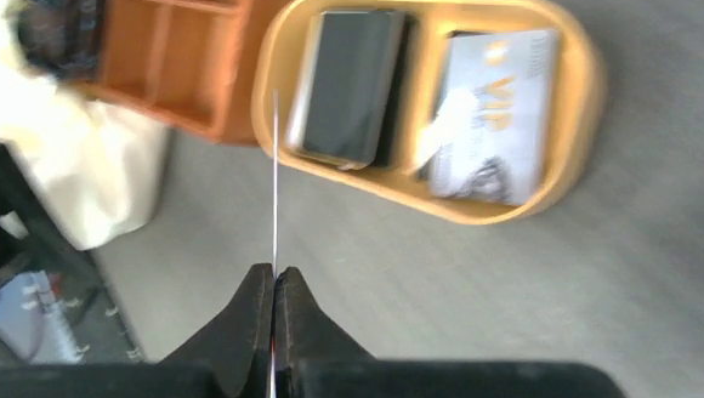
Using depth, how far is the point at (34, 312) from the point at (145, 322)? 264 mm
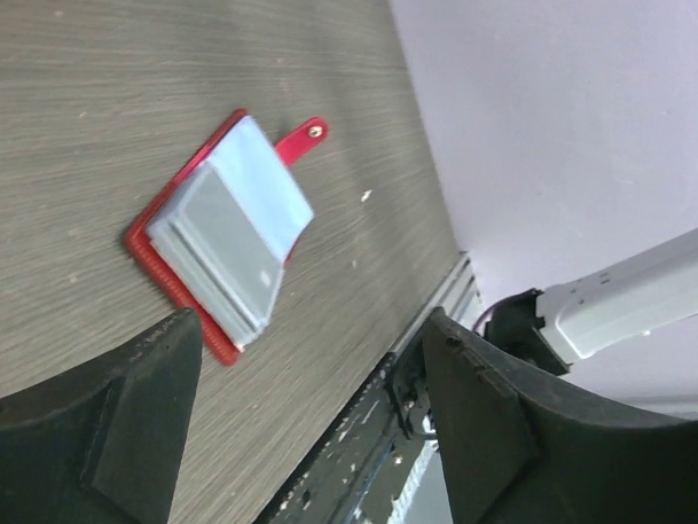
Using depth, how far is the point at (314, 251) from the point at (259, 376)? 127 mm
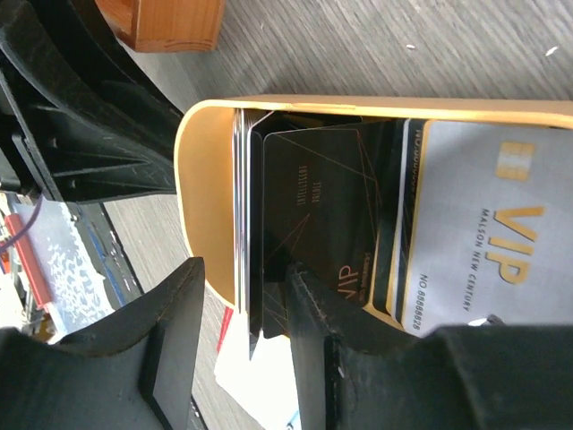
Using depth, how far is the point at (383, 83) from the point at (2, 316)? 1144 mm
